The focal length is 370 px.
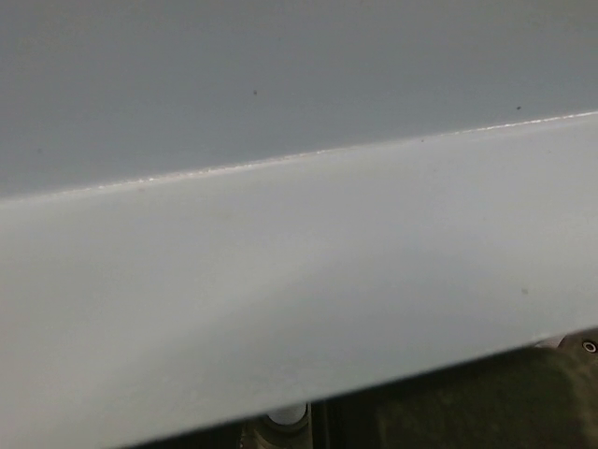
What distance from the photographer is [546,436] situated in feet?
0.093
